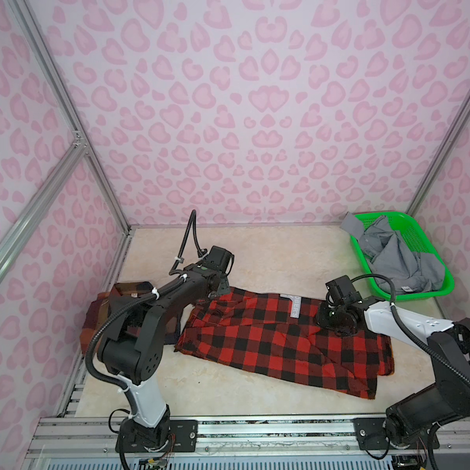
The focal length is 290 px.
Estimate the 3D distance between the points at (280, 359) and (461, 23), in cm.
100.9
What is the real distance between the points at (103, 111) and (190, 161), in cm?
30.1
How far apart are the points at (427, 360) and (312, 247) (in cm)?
53.2
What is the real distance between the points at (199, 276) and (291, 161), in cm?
59.3
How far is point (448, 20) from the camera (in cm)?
74.1
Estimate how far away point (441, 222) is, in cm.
105.4
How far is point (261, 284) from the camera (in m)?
1.043
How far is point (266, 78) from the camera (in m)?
0.846
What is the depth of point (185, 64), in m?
0.819
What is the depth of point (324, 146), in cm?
99.6
